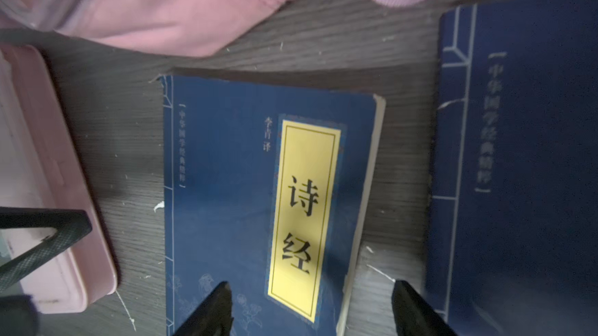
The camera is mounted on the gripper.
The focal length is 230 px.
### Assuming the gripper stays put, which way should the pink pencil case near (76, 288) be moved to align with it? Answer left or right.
Right

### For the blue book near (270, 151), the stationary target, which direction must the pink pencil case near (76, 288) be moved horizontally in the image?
Right

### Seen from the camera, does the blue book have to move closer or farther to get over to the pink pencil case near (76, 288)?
Farther

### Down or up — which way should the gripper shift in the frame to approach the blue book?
Up

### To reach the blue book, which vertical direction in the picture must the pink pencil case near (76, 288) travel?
Up

